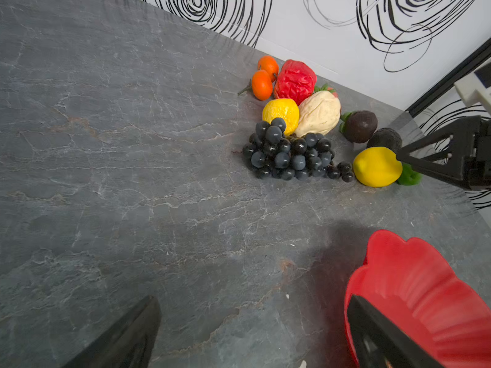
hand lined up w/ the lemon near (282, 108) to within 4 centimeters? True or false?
false
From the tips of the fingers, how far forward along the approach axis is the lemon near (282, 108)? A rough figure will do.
24 centimeters
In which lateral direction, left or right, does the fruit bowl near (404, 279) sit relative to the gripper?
right
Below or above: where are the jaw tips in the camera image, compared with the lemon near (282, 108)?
below
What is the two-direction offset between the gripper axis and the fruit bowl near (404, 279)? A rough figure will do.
20 centimeters to the right / 14 centimeters down
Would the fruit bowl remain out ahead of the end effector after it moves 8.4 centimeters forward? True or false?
true
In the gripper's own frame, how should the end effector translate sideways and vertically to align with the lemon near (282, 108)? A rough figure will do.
4 centimeters to the right / 5 centimeters up
